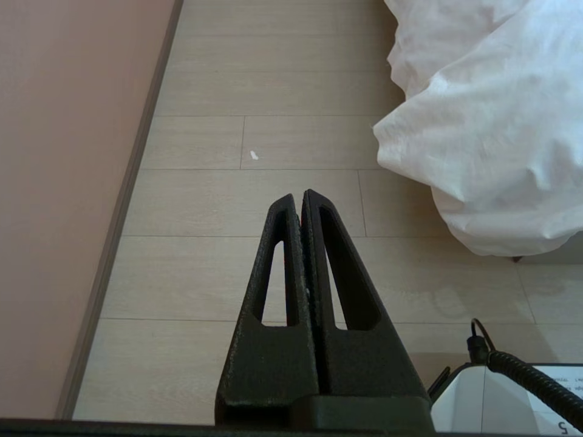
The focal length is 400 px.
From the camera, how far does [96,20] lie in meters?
0.770

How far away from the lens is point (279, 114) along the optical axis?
1.121 m

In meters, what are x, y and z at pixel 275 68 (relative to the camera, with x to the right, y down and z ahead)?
(-0.051, -0.466, 1.238)

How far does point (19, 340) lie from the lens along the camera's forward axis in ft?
1.811

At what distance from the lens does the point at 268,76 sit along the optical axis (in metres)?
1.214

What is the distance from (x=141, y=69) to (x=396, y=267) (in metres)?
0.802

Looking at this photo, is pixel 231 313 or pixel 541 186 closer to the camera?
pixel 541 186

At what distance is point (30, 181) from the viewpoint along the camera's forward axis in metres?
0.573

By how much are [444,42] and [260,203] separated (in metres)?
0.509

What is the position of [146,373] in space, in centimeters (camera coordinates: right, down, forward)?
(-27.4, 29.2, 72.6)

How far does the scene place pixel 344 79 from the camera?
1206 mm

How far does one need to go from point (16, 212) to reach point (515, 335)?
34.68 inches

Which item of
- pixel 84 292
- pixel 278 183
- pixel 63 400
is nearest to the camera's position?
pixel 63 400

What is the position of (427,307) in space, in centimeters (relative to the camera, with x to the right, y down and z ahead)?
(26.9, 17.6, 80.4)

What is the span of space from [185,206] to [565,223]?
72.8cm

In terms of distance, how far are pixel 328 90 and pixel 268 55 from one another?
249mm

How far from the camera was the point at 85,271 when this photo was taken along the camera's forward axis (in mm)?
741

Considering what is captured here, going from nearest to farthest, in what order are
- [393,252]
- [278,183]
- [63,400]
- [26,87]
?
[26,87] → [63,400] → [393,252] → [278,183]

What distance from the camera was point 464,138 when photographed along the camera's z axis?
51.0 centimetres

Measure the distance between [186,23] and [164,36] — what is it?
0.671ft

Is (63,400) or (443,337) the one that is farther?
(443,337)

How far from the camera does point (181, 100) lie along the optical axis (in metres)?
1.139

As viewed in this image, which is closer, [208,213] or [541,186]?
[541,186]
